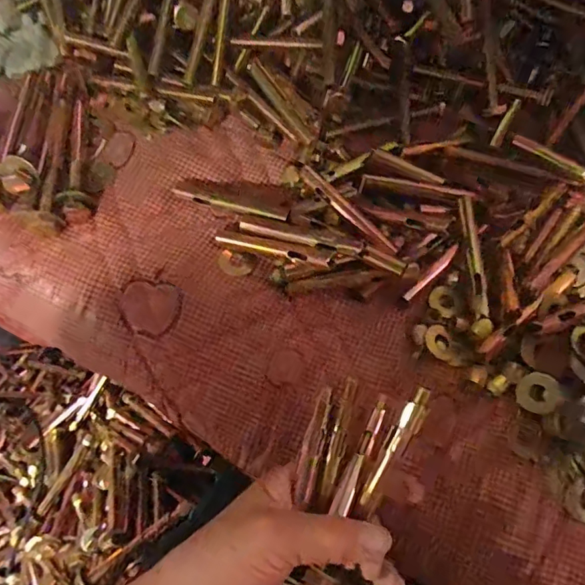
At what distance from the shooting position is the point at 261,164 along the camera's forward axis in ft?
1.229

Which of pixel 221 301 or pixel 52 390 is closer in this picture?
pixel 221 301

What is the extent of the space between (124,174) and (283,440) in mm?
216

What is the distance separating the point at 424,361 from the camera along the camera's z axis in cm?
31.2

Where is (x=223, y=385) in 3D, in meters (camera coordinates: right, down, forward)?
(-0.043, 0.059, 0.311)

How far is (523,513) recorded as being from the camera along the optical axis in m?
0.275

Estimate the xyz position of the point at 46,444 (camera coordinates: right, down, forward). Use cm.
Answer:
(-31.5, 19.5, 63.5)

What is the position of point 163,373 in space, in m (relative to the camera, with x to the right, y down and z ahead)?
(-0.081, 0.050, 0.310)

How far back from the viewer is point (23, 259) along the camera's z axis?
1.096 feet

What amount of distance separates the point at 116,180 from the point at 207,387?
0.161 meters

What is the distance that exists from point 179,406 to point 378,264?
155mm

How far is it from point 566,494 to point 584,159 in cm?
25.5

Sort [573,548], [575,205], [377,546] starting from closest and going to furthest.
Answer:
[377,546], [573,548], [575,205]

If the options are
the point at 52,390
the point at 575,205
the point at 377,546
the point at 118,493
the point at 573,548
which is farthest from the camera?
the point at 52,390

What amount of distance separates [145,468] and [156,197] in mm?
297

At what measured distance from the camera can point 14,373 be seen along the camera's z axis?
0.763m

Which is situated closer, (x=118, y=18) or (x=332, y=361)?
(x=332, y=361)

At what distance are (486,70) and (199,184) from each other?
0.757 ft

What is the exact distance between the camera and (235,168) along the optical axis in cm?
37.0

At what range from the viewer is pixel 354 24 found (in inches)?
14.44

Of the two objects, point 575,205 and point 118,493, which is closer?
point 575,205

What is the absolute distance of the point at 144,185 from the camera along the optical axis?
35.2cm

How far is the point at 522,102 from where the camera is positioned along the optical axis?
15.11 inches
